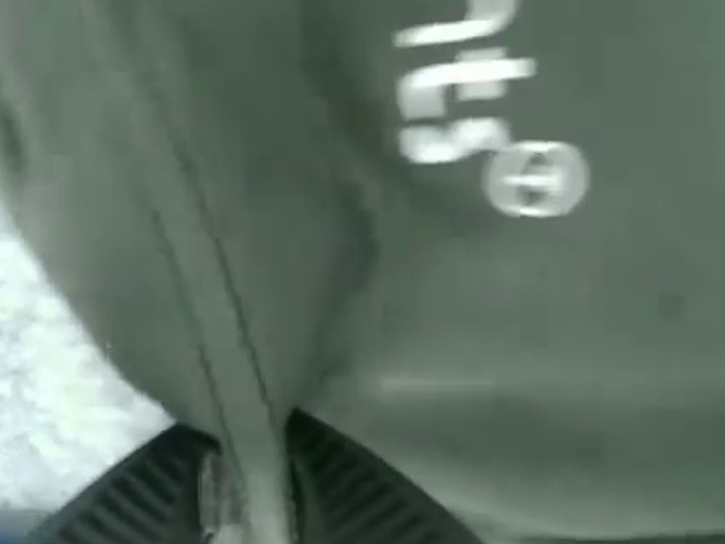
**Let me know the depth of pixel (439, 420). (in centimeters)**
14.2 cm, roughly.

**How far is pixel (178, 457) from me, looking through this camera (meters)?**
Roughly 0.114 m from the viewpoint.

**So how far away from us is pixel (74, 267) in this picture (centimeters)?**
It's 13.0 cm away.

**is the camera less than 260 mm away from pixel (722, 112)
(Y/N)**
Y.

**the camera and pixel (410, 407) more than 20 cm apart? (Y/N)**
N.

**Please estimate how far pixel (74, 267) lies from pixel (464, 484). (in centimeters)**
Roughly 8.0 cm.

